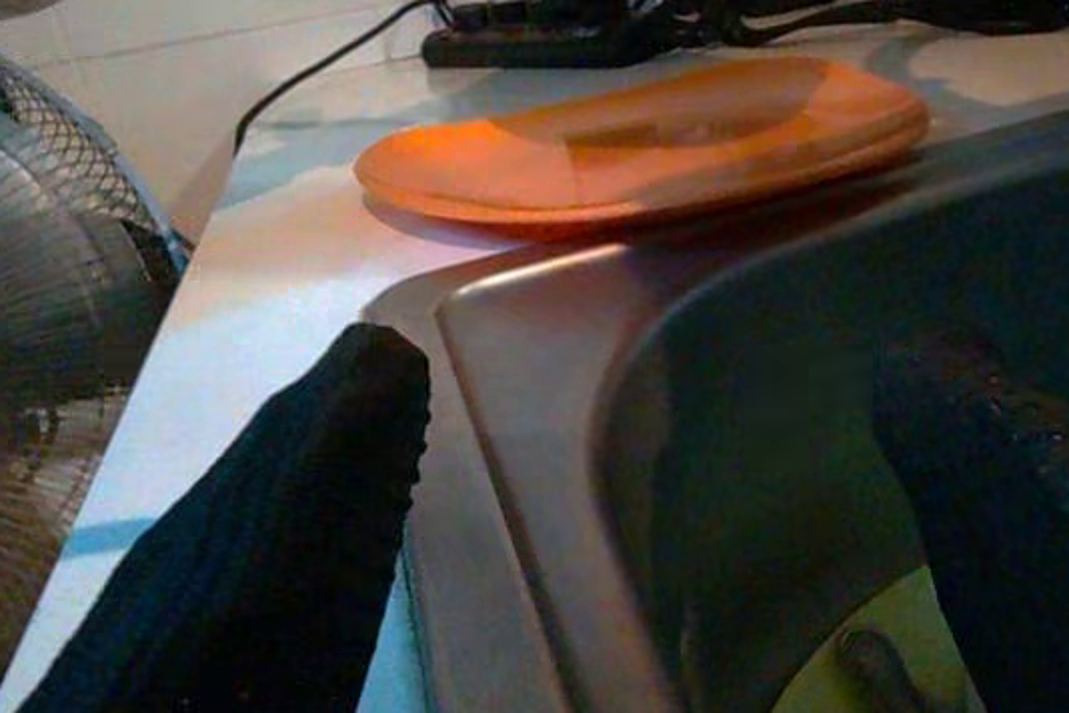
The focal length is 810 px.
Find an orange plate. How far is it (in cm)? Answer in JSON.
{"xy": [725, 133], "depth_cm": 32.8}
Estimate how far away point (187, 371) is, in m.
0.254
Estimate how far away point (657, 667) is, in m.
0.108
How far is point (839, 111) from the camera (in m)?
0.319
